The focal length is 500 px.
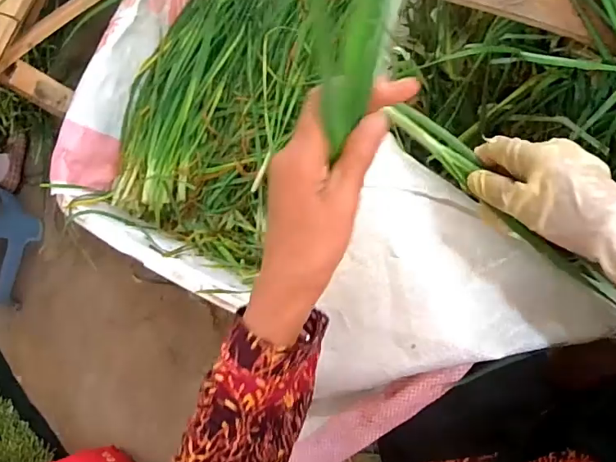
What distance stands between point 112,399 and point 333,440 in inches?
33.26

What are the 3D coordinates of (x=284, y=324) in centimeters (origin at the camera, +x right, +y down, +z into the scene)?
(-1.4, 5.4, 28.8)

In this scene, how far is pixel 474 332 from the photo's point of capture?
0.350 metres

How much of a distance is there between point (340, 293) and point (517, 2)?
0.276 m

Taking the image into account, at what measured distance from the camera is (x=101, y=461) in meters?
0.921

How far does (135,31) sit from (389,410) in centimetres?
66.8

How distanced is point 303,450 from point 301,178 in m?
0.282

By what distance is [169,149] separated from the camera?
0.720m

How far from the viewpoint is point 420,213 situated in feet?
1.250

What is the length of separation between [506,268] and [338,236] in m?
0.170

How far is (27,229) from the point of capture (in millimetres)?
1259

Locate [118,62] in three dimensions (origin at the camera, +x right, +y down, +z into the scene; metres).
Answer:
(-0.309, -0.254, 0.729)

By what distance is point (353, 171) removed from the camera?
0.273 metres

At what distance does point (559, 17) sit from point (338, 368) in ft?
1.090

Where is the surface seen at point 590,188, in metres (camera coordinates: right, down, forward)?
(0.164, -0.021, 0.261)

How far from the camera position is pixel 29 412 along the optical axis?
1270 mm

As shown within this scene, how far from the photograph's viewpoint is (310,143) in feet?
0.870

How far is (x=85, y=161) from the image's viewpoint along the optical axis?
2.358 ft
